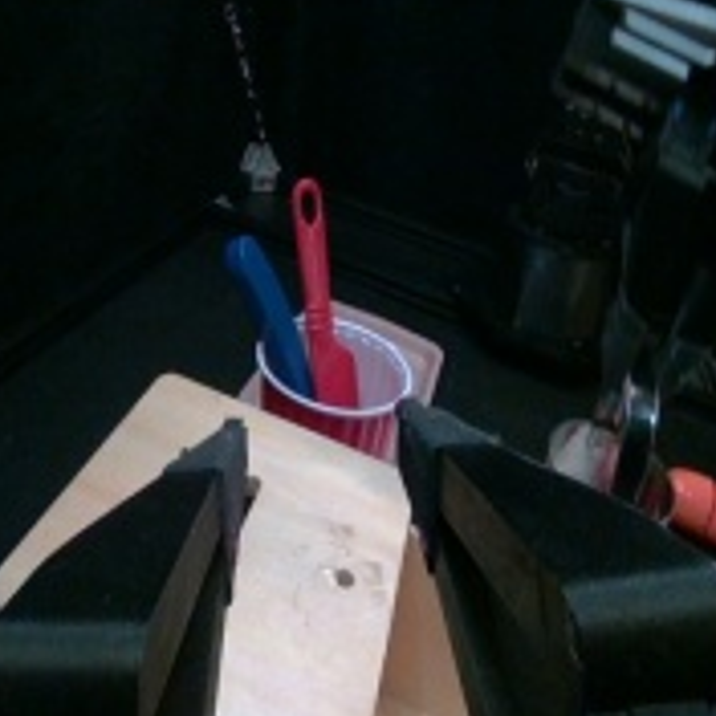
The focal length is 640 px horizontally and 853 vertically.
- For pixel (465,229) and pixel (303,575), how much farther from the camera is the first?
- Pixel (465,229) is farther from the camera than pixel (303,575) by 0.608 m.
- How far would I have to move to get from pixel (6,10) to pixel (421,152) in a straight line?
- The real-world distance between pixel (6,10) and pixel (421,152) is approximately 0.538 m.
- How far is pixel (465,229) to pixel (303,575)?
- A string stretched from pixel (465,229) to pixel (303,575) would measure 0.658 m.
- Can you tell how far pixel (421,152) is from the camera?
- The depth of pixel (421,152) is 0.840 m.
- What's the range from the camera to pixel (6,10)?
- Pixel (6,10) is at a depth of 0.412 m.
- Assess if pixel (213,99) is at a larger distance from the camera than pixel (478,225).
- no
- please estimate depth for pixel (539,95)
- In camera coordinates, pixel (539,95) has a depth of 0.790 m.
- How far is pixel (539,95) away from pixel (213,99)?
- distance from pixel (539,95) to pixel (213,99) is roughly 0.394 m
